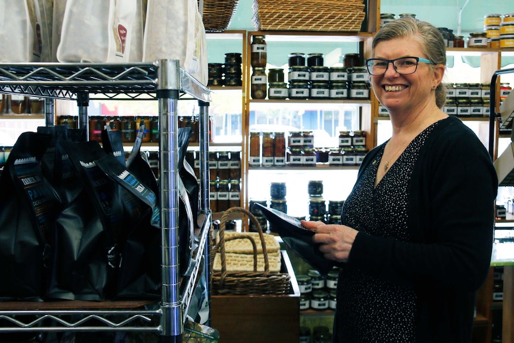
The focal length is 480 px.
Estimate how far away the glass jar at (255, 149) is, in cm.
346.7
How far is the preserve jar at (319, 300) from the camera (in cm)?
328.3
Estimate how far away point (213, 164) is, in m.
3.424
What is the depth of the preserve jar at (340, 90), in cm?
347.5
